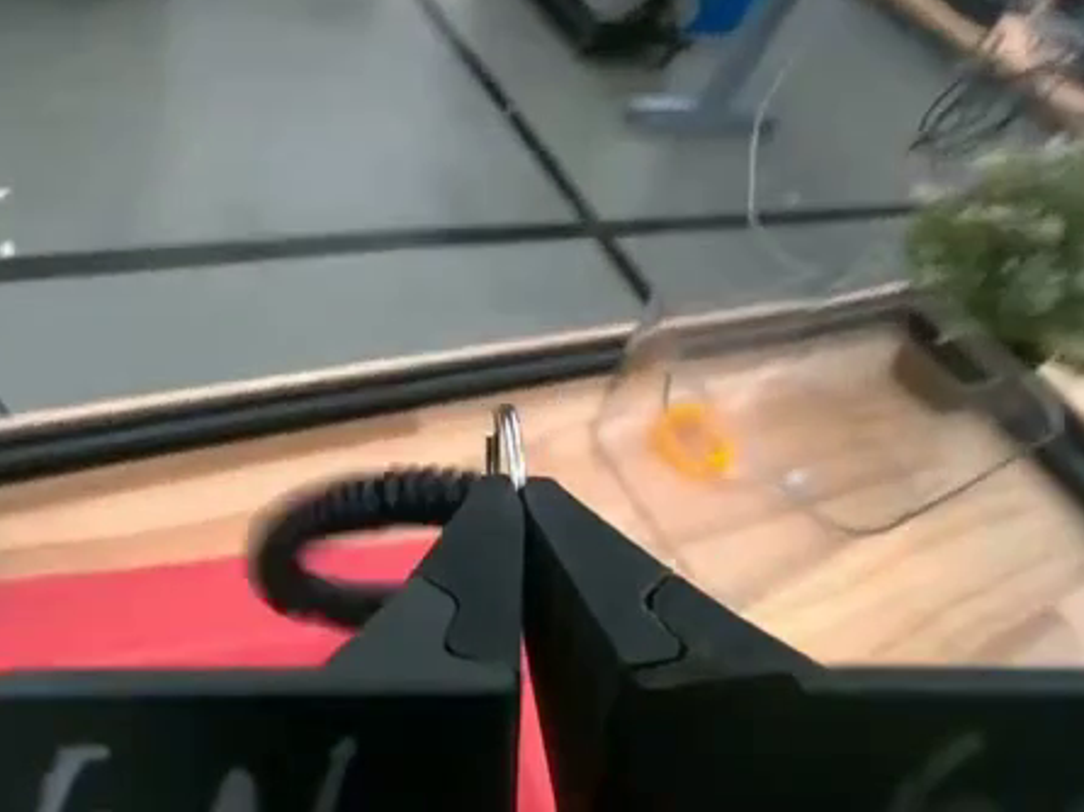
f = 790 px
> If this photo were rotated 180 degrees, which would then sit nearer the top edge, the potted plant or the orange spring keychain?
a) the orange spring keychain b) the potted plant
a)
> Suppose the picture is drawn on a screen starting at its bottom row. Which shows up first, the potted plant or the orange spring keychain?
a) the potted plant b) the orange spring keychain
b)
> Which side of the image centre is crowded by the potted plant, left or right?
a) left b) right
b)
> If every pixel's x is replaced by image width minus x, does the orange spring keychain then sit to the left or right of the potted plant?
a) right b) left
a)
